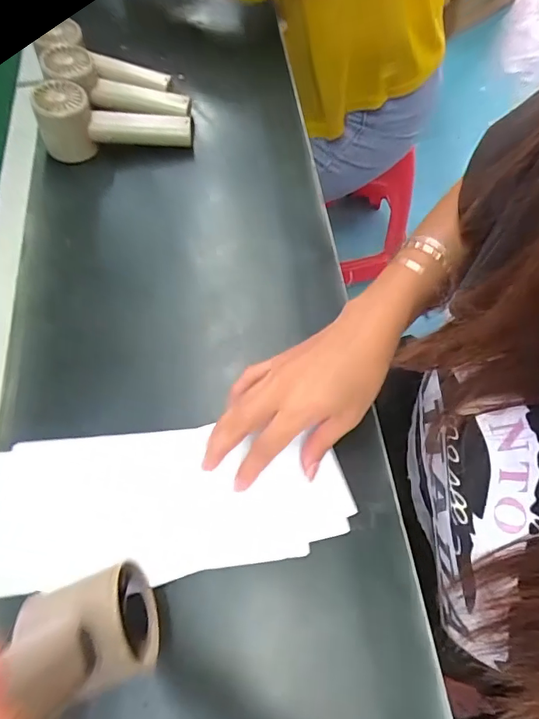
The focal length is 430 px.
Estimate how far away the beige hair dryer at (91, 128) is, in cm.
47.0
